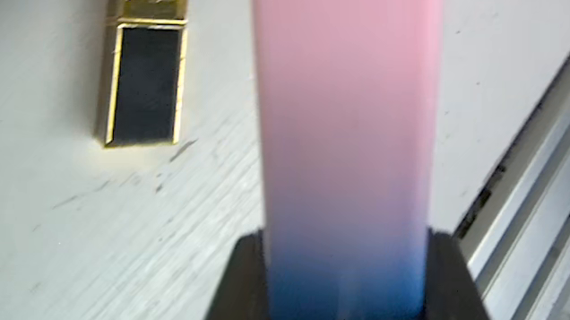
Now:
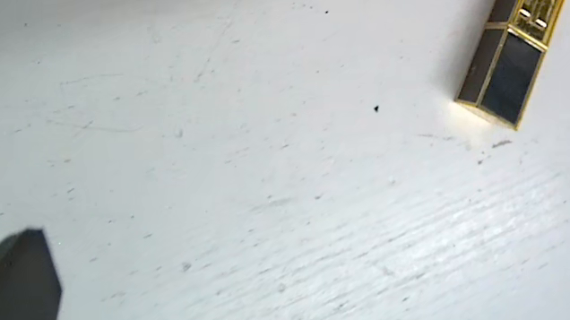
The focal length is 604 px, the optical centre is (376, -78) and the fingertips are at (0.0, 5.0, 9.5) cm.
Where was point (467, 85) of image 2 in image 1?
[100, 115]
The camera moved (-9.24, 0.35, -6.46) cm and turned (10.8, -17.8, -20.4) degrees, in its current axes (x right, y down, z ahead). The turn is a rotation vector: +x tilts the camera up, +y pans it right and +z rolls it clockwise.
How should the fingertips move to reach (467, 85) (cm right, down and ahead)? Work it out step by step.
Same point in image 1: (100, 115)
Lens distortion: small
With the camera's turn undone = (100, 115) rotated by (-10.8, 17.8, 20.4) degrees = (226, 145)
Disparity in x = 226 − 467 = -241 px
Pixels from centre = 226 − 376 = -150 px
Depth = (focal length × move right − pixels from centre × move ahead) / disparity = (604 × (-9.24) − (-150) × (-6.46)) / (-241) = (-5580.96 − 969) / (-241) = -6549.96 / (-241) = 27.2 cm
Right of the camera ≈ 4.1 cm
Down from the camera ≈ 6.9 cm
Offset = (right, down, depth) − fingertips = (4.1, 6.9, 27.2) − (0.0, 5.0, 9.5) = (4.1, 1.9, 17.7) cm
Between the fingers? no
